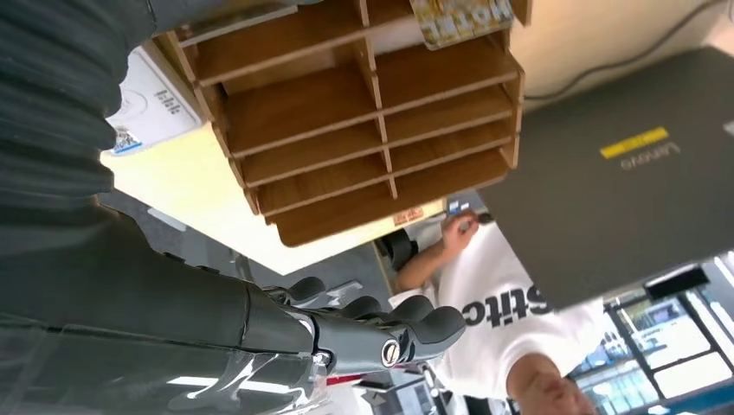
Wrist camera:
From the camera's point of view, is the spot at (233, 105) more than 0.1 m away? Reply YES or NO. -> YES
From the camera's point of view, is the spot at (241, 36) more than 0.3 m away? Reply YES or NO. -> NO
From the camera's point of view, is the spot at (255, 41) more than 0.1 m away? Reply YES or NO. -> YES
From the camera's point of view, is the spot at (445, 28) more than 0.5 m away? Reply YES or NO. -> NO
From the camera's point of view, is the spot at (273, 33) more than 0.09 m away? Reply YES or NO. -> YES
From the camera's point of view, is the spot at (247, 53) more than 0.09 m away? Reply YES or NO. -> YES
